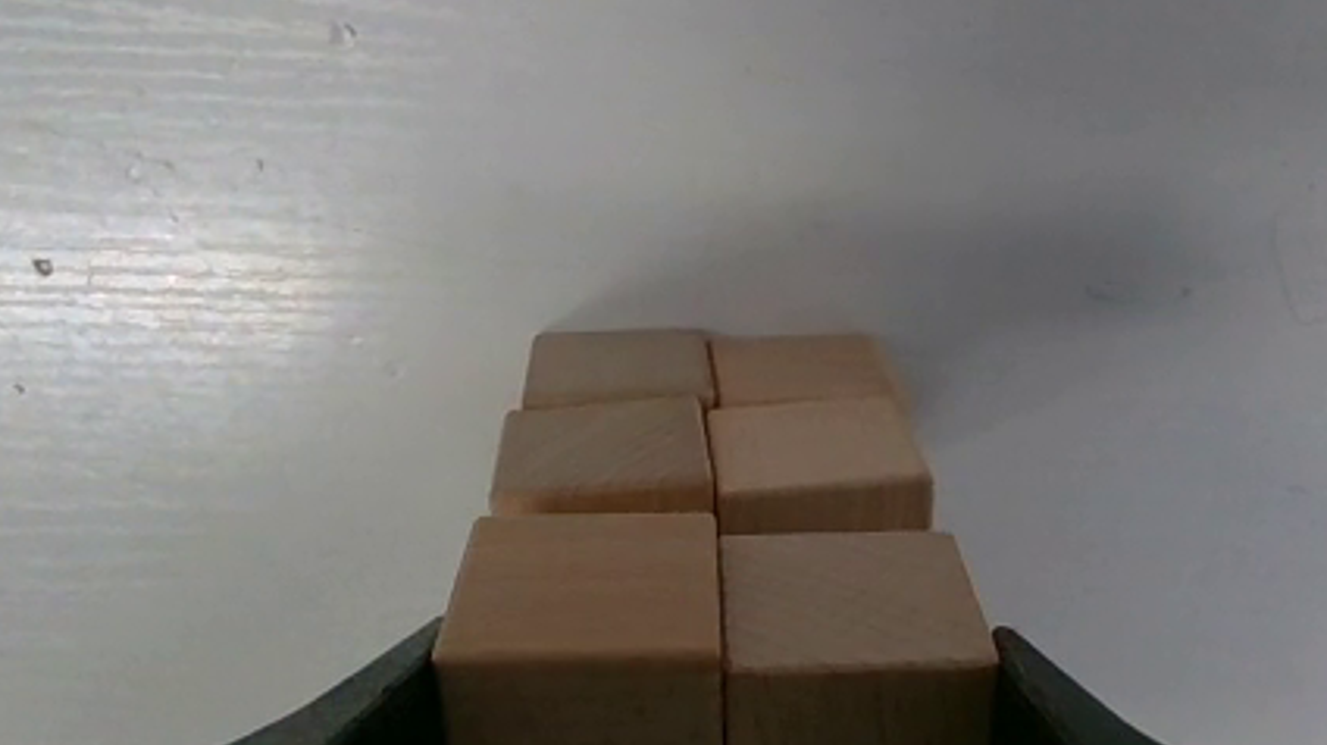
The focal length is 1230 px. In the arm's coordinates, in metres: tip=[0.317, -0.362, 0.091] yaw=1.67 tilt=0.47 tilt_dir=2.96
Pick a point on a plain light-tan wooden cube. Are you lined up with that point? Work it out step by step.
Plain light-tan wooden cube: at (859, 649)
Where the gripper would land: (726, 638)
Offset right in the picture ~ 0.014 m
Offset up in the picture ~ 0.008 m
Picture right, in the arm's axes = (cos(yaw), sin(yaw)) = (cos(1.67), sin(1.67)) = (-0.099, 0.995)
Picture up, in the arm's axes = (-sin(yaw), cos(yaw)) = (-0.995, -0.099)
Move = offset right * picture right + offset up * picture up = 0.014 * (-0.099, 0.995) + 0.008 * (-0.995, -0.099) = (-0.009, 0.013) m
New position = tip + move = (0.317, -0.362) + (-0.009, 0.013) = (0.308, -0.349) m
Length of the move = sqrt((-0.009)**2 + 0.013**2) = 0.016 m
Lined up (within 0.02 m)? 0.016 < 0.02, so yes
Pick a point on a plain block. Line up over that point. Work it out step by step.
Plain block: at (802, 467)
Where the gripper would land: (726, 638)
Offset right in the picture ~ 0.013 m
Offset up in the picture ~ 0.011 m
Picture right, in the arm's axes = (cos(yaw), sin(yaw)) = (cos(1.67), sin(1.67)) = (-0.099, 0.995)
Picture up, in the arm's axes = (-sin(yaw), cos(yaw)) = (-0.995, -0.099)
Move = offset right * picture right + offset up * picture up = 0.013 * (-0.099, 0.995) + 0.011 * (-0.995, -0.099) = (-0.012, 0.012) m
New position = tip + move = (0.317, -0.362) + (-0.012, 0.012) = (0.305, -0.350) m
Length of the move = sqrt((-0.012)**2 + 0.012**2) = 0.017 m
Lined up already (within 0.02 m)? 0.017 < 0.02, so yes
